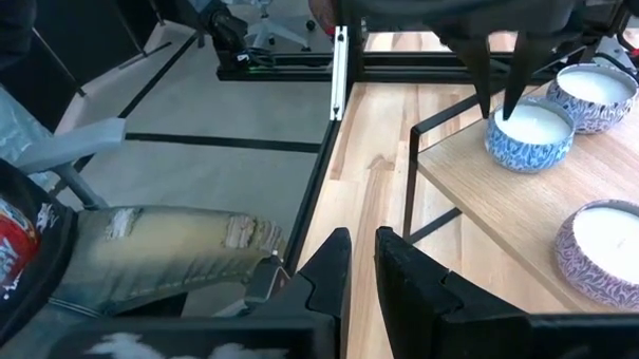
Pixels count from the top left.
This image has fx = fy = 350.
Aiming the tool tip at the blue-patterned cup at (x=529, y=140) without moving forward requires 5.1in right and 0.0in up.
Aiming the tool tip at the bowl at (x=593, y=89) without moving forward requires 7.9in right and 1.3in up.
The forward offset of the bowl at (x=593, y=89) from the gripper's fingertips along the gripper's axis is 7.7in.
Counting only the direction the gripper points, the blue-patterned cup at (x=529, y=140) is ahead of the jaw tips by 5.9in.
